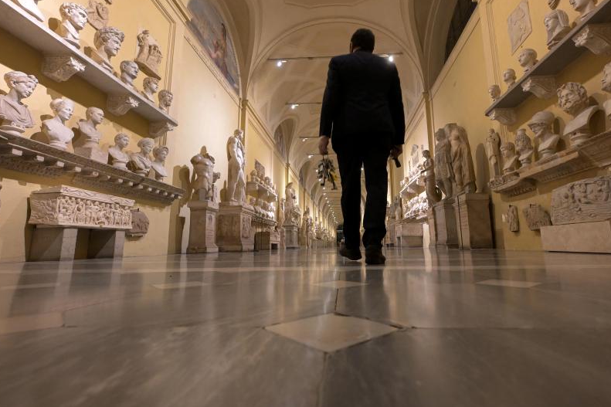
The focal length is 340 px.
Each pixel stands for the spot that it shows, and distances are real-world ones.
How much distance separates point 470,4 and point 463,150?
12.1ft

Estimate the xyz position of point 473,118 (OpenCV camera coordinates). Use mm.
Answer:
(3589, -1816, 6912)

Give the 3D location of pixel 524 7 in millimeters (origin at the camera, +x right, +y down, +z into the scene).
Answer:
(3232, -2886, 4642)

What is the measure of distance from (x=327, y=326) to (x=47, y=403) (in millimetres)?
388

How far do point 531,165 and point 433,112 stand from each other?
250 inches

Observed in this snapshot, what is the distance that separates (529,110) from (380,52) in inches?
307

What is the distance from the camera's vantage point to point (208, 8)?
8.79 meters

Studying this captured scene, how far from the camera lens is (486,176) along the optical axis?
21.3 feet

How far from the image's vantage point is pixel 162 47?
6219 millimetres

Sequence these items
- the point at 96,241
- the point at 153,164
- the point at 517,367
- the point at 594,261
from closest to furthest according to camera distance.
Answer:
1. the point at 517,367
2. the point at 594,261
3. the point at 96,241
4. the point at 153,164

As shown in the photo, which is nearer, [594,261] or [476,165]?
[594,261]

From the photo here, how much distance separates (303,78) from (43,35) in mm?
10840

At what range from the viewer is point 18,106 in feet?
11.3

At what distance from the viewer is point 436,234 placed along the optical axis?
7.58 metres

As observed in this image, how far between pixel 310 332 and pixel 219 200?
8602 millimetres

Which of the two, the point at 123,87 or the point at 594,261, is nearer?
the point at 594,261

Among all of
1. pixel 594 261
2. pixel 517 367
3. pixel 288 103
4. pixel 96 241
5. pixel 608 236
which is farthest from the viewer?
pixel 288 103

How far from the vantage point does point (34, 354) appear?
1.54 ft

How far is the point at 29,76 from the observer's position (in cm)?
350

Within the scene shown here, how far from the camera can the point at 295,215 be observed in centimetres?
1650

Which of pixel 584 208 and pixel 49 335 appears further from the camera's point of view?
pixel 584 208

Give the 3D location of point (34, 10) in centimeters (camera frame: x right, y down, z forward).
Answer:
(-278, -199, 358)

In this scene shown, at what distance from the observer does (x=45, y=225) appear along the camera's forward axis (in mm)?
3683
